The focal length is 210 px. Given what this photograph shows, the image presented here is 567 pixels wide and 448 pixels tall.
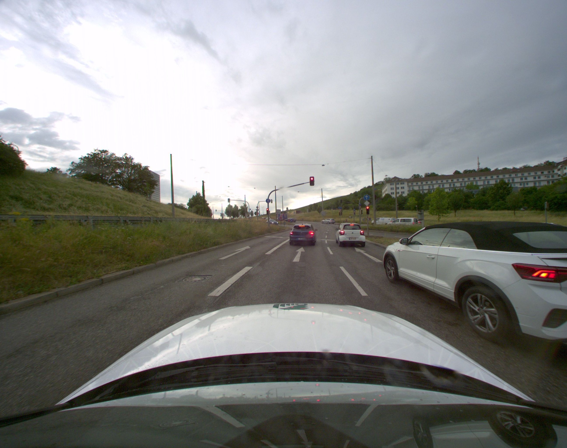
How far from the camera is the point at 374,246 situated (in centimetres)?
1346

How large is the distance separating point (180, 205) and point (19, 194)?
59422 mm

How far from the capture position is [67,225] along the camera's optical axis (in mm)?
7044

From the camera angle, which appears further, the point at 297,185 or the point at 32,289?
the point at 297,185

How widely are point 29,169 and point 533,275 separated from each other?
4605 cm

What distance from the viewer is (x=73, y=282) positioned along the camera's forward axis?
197 inches

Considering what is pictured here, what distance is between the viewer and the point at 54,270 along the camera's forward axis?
5.22m

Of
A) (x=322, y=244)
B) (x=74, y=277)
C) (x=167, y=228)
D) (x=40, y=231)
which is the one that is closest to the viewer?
(x=74, y=277)

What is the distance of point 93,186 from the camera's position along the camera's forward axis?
116 feet

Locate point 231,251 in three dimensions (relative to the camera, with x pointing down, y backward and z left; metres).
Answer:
(1.52, -11.59, 3.07)

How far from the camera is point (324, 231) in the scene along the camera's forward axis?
30.9 m

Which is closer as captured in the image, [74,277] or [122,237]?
[74,277]

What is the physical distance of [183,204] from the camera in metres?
79.3

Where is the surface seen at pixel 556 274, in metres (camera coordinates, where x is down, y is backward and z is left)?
(0.51, -2.13, -2.70)

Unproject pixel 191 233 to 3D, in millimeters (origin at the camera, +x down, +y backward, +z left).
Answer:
(562, -11549, 5217)

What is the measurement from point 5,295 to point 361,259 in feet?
31.5

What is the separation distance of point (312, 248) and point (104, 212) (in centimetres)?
2607

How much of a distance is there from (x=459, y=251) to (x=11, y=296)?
807 cm

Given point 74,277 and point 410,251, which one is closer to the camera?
point 410,251

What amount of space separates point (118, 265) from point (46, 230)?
2.92m

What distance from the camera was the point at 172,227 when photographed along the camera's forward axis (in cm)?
1131

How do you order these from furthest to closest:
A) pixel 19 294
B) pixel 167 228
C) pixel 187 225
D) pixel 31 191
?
pixel 31 191, pixel 187 225, pixel 167 228, pixel 19 294

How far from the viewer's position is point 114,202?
2895 cm
